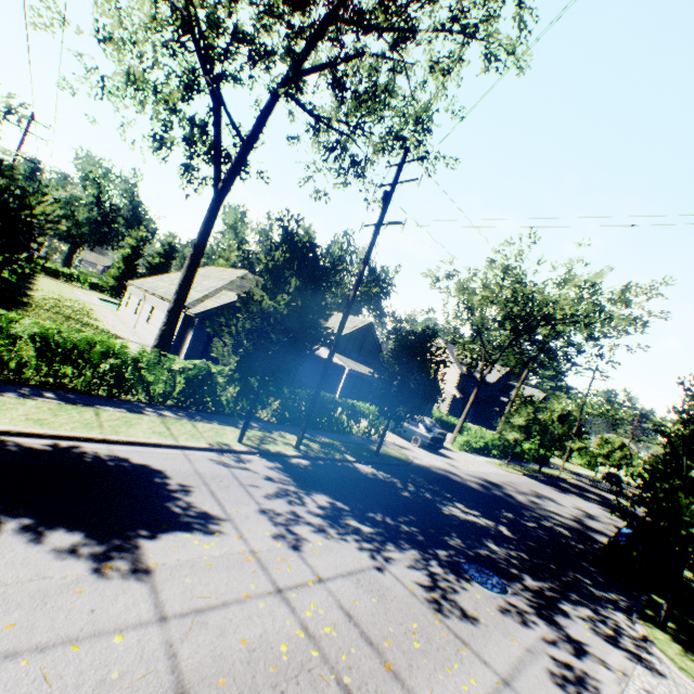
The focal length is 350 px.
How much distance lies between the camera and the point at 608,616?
8797 mm

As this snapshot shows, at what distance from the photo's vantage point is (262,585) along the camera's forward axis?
18.2 ft

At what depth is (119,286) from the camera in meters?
55.7

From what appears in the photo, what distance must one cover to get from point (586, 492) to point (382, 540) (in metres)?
31.2

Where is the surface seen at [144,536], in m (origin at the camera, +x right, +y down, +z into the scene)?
(-3.31, 3.09, 5.67)

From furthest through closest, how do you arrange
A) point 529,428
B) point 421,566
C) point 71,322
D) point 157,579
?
point 529,428
point 71,322
point 421,566
point 157,579

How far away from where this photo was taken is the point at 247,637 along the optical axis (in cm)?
452

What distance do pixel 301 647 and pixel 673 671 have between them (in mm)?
8460

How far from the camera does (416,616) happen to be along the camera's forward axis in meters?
6.14

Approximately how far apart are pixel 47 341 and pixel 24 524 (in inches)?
259

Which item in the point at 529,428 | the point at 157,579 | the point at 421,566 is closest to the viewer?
the point at 157,579

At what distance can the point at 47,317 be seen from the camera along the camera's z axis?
20.2m

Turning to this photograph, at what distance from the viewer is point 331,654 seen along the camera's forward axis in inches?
186

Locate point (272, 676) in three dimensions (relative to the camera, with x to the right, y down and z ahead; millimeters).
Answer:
(-883, 3912, 4125)

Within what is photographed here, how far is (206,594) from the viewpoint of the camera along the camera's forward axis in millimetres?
4953

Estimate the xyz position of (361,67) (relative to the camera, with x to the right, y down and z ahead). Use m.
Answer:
(0.66, -12.55, 15.59)

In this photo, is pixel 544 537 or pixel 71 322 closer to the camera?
pixel 544 537

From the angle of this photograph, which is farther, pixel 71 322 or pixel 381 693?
pixel 71 322

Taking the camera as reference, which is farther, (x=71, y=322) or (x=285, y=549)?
(x=71, y=322)

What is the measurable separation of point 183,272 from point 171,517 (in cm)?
1097

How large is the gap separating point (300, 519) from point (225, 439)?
4276 mm

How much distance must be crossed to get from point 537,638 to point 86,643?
7.63 meters

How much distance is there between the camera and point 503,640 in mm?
6344
